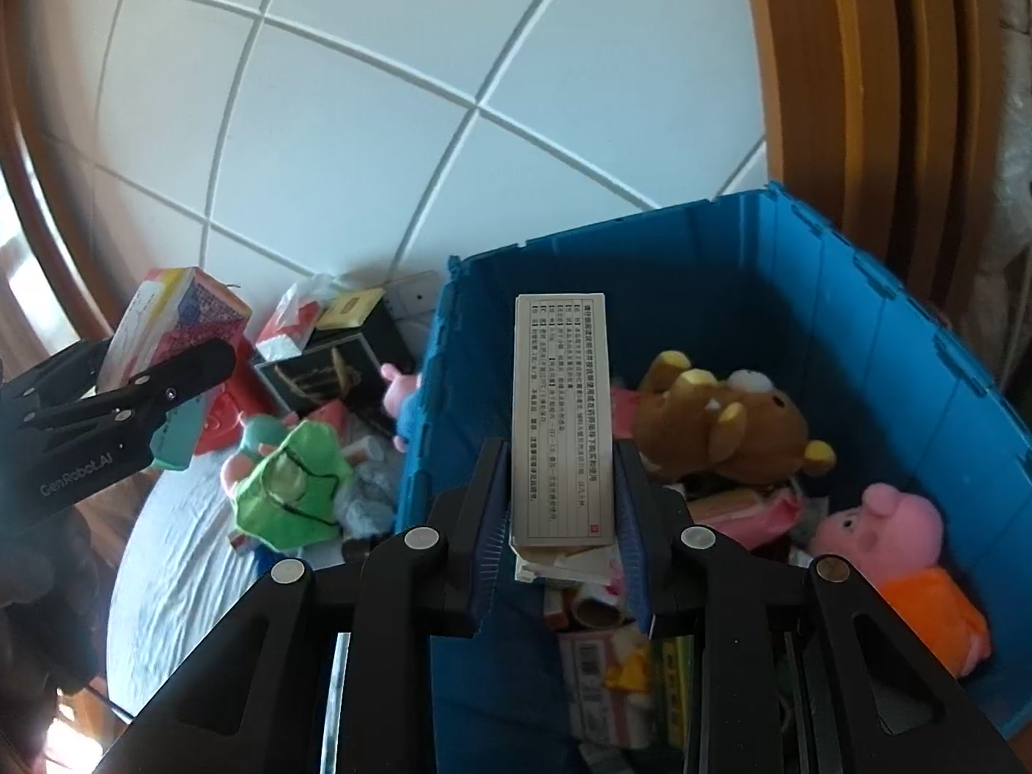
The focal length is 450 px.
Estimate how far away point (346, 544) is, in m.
0.55
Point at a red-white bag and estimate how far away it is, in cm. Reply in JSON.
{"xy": [289, 325], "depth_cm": 66.3}
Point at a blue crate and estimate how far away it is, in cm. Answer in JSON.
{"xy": [898, 346], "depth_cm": 29.5}
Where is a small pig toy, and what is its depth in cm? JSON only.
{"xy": [401, 397], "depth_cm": 70.1}
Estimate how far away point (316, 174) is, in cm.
66.9
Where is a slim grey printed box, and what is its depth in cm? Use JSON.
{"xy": [560, 418], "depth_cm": 12.0}
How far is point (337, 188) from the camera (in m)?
0.69
